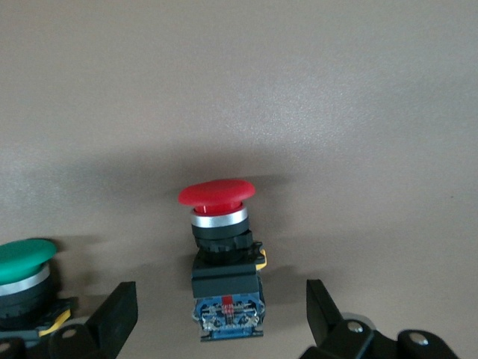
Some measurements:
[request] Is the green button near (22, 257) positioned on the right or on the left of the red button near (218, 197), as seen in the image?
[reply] Left
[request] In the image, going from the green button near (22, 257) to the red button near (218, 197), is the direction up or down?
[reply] Up
